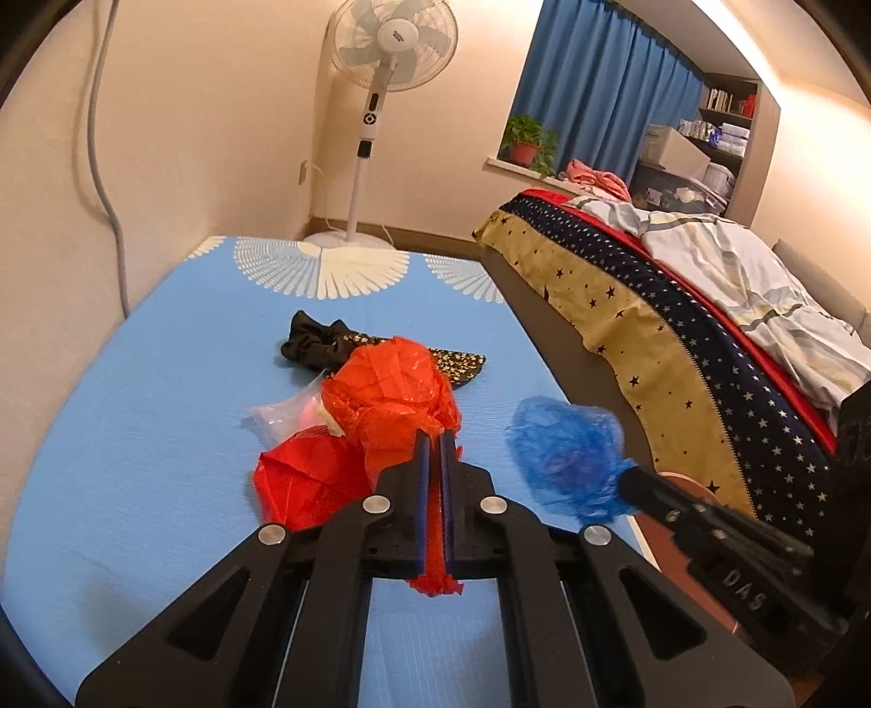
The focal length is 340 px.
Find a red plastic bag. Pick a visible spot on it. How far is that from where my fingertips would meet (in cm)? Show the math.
Where the fingertips would meet: at (435, 443), depth ~ 13.1 cm
Red plastic bag: at (391, 391), depth ~ 15.4 cm
Ahead = object depth - fingertip depth = 15.4 - 13.1 = 2.3 cm
Right of the fingertips ~ -2.0 cm
Down from the fingertips ~ -1.8 cm
Straight-line distance = sqrt(ahead**2 + right**2 + down**2) = sqrt(2.3**2 + (-2.0)**2 + (-1.8)**2) = 3.5 cm
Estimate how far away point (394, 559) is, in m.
0.065
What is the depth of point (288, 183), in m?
0.852
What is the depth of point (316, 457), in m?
0.170
